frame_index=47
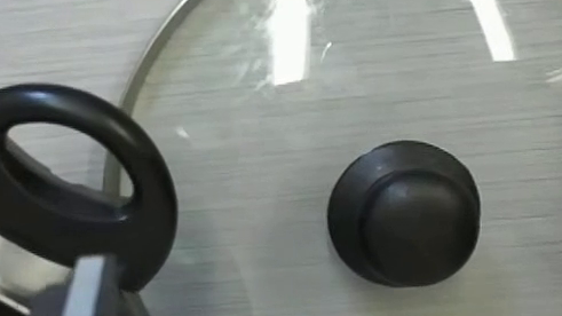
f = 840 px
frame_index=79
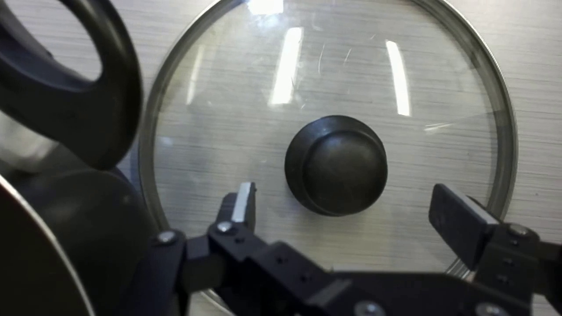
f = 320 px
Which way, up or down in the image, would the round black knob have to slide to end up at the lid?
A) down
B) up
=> B
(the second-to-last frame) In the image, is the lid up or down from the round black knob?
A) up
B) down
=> A
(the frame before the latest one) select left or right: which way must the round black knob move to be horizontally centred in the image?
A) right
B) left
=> B
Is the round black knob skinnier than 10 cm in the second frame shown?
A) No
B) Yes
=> B
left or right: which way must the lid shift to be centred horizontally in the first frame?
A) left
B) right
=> A
